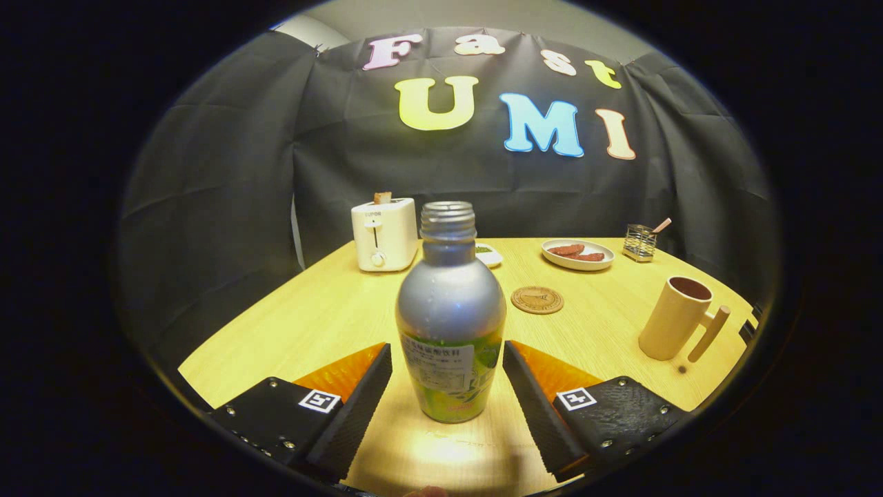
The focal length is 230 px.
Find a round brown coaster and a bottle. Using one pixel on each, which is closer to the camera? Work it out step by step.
Round brown coaster: pixel (536, 301), depth ~ 33.4 cm
Bottle: pixel (450, 313), depth ~ 9.9 cm
Comparison: 9.9 < 33.4
Closer to the camera: bottle
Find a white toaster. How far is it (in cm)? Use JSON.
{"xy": [383, 235], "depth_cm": 43.0}
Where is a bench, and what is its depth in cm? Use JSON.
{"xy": [310, 324], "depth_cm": 29.1}
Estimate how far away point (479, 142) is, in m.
0.676
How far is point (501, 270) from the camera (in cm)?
47.5
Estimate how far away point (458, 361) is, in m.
0.106
